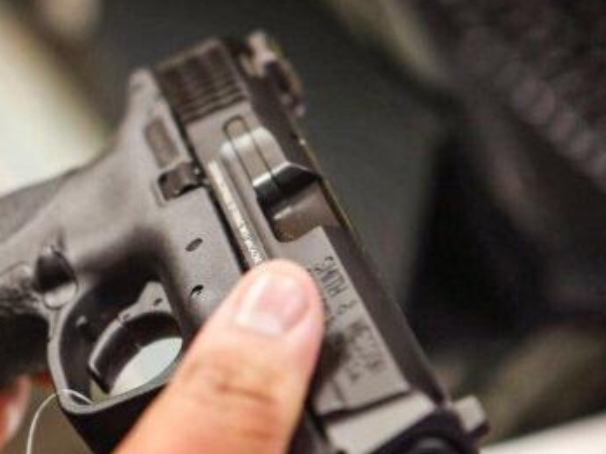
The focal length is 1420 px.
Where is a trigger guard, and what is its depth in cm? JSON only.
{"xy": [96, 412], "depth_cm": 33.3}
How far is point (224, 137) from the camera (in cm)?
35.4
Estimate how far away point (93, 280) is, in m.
0.364
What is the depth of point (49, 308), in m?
0.369
